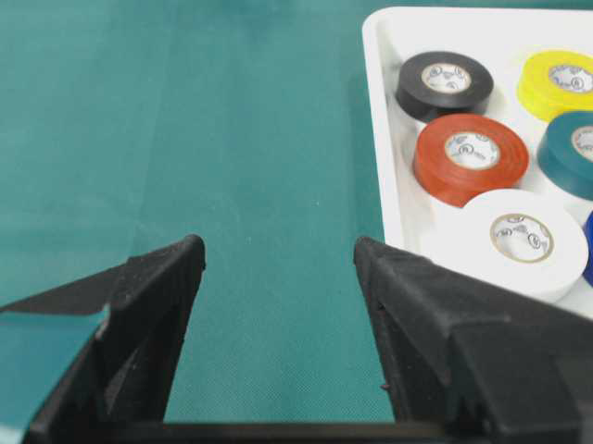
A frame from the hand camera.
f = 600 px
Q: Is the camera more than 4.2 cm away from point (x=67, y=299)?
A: yes
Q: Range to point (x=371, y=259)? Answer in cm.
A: 13.6 cm
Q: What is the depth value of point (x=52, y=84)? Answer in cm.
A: 48.1 cm
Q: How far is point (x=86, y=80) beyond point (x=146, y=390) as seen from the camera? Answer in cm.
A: 36.6 cm
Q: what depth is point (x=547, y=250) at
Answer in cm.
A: 35.7 cm
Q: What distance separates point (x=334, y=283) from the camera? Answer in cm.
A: 36.0 cm
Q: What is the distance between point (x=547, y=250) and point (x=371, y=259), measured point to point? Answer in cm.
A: 25.7 cm
